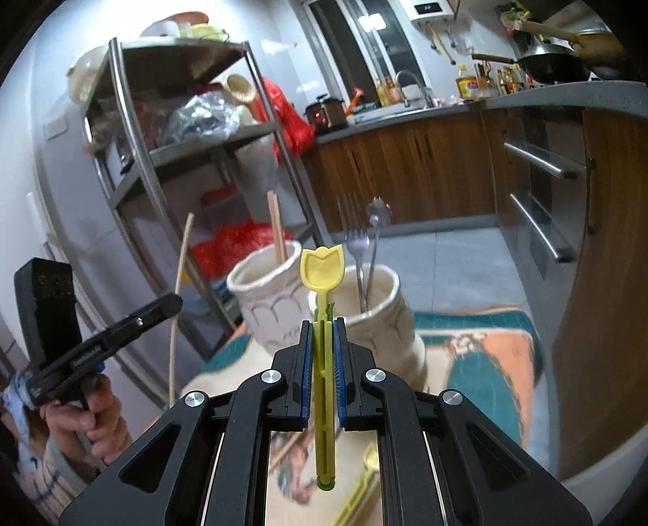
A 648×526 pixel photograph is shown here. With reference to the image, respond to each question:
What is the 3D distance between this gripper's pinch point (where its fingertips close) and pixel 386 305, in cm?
6.9

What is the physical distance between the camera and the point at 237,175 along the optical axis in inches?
42.24

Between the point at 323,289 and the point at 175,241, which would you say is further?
the point at 175,241

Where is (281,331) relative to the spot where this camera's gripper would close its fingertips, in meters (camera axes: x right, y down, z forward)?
(-0.041, 0.022, 0.092)

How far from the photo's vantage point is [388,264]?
4.624 feet

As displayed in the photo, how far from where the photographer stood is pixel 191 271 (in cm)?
52.3

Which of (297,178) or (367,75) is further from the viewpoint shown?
(367,75)

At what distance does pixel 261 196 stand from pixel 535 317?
1.32 metres

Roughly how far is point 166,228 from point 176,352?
1.842 ft

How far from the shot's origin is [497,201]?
1196mm

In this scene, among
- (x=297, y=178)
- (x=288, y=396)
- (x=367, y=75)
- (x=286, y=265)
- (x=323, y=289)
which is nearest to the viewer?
(x=288, y=396)

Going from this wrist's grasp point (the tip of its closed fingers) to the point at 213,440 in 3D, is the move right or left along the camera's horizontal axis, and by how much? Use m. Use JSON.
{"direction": "left", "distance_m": 0.035}

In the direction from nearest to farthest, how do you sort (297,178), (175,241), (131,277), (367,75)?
(175,241), (131,277), (297,178), (367,75)

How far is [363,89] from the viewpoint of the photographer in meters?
1.71

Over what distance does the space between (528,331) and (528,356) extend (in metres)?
0.04

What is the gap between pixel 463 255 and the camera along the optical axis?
1.22 metres

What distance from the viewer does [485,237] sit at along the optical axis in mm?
1273

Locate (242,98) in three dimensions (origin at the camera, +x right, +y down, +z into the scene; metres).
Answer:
(-0.434, -0.891, 1.045)

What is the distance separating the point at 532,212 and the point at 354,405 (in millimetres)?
899

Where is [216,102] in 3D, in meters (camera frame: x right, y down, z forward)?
(-0.309, -0.470, 0.547)

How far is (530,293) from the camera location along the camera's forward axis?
742 millimetres

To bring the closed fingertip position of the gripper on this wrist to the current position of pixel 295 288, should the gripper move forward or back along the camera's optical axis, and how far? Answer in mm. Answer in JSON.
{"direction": "forward", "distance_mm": 91}

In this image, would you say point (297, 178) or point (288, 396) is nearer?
point (288, 396)

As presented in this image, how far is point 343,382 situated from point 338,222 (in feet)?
5.73

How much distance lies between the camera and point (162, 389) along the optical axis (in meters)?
0.70

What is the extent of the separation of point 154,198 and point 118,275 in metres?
0.40

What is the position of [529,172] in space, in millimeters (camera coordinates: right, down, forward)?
(683, -316, 577)
